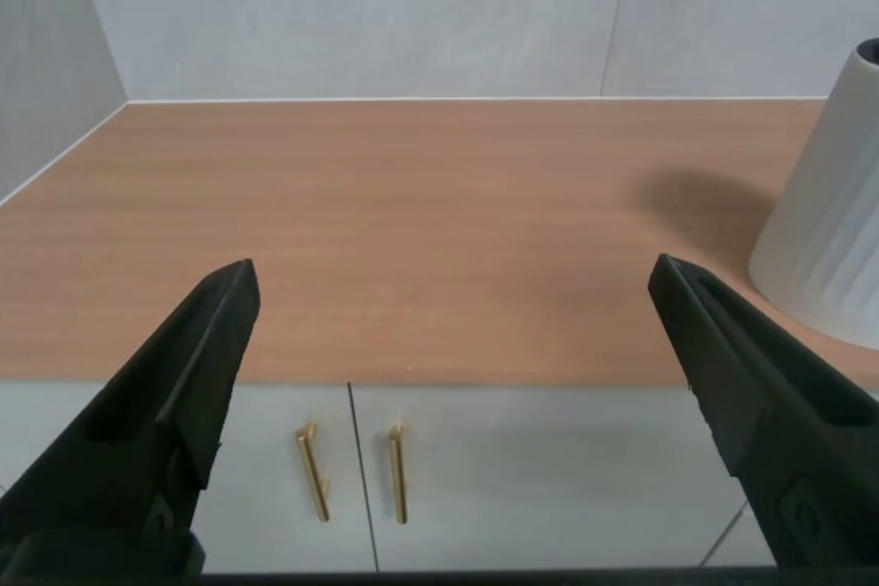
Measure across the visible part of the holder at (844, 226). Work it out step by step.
Real size ≈ 21.2 cm
Opposite edges: (844, 65), (844, 341)
Size in pixels = 341 - 65 = 276 px
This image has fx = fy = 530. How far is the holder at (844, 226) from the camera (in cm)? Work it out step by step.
Distance = focal length * real size / size in pixels = 530 * 21.2 / 276 = 40.7 cm
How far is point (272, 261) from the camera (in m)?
0.51
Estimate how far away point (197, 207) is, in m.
0.60
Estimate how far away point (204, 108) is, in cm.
85.6
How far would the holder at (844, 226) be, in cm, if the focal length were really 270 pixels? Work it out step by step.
Distance = focal length * real size / size in pixels = 270 * 21.2 / 276 = 20.7 cm
